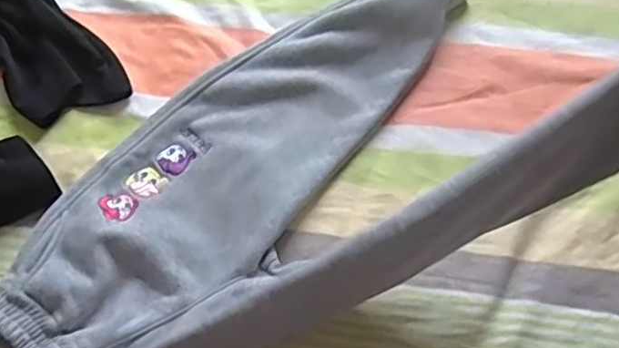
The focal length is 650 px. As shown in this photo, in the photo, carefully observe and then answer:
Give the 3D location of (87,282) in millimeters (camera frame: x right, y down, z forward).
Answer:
(-213, 105, 599)

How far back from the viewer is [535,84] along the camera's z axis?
29.25 inches

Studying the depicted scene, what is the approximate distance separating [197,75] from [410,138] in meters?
0.25

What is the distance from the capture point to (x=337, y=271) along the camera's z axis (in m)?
0.46

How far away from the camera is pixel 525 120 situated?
2.389 feet

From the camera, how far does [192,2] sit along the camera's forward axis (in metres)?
0.80

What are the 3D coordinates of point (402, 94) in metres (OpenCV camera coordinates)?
(0.101, -0.087, 0.733)

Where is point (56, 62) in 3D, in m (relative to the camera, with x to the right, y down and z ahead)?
(-0.295, -0.131, 0.729)

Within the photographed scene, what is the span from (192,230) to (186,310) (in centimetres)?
8.2

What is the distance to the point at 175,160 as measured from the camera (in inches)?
26.95

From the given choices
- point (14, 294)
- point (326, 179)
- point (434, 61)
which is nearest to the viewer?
point (14, 294)

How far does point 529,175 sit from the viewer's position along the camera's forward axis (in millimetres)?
503

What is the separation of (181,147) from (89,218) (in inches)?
4.95

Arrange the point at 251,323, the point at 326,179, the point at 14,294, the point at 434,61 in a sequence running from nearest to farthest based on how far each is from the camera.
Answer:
the point at 251,323 → the point at 14,294 → the point at 326,179 → the point at 434,61

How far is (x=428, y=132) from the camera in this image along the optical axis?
71.6 cm

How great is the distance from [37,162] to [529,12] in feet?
1.93

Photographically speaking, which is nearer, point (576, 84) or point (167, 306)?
point (167, 306)

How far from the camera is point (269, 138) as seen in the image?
70.1 centimetres

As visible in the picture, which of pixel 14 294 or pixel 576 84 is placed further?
pixel 576 84

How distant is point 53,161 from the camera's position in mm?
685

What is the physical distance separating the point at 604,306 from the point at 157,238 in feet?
1.41

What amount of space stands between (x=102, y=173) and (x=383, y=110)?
1.015 ft

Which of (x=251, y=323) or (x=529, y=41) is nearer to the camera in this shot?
(x=251, y=323)
